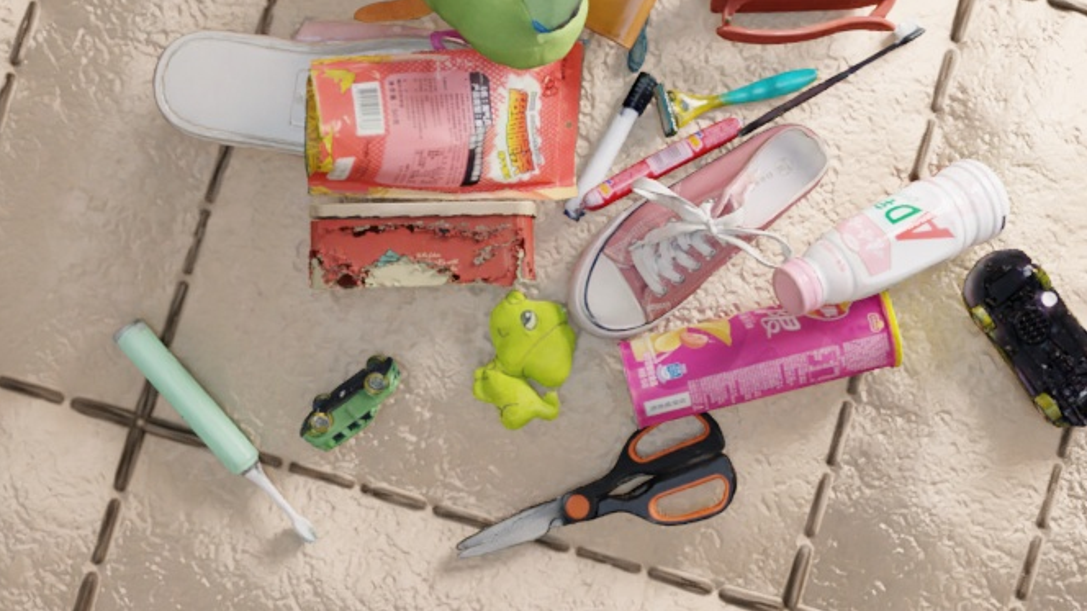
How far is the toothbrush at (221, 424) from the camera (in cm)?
116.5
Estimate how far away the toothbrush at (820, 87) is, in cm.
118.0
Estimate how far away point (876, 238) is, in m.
1.101
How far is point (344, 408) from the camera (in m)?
1.143
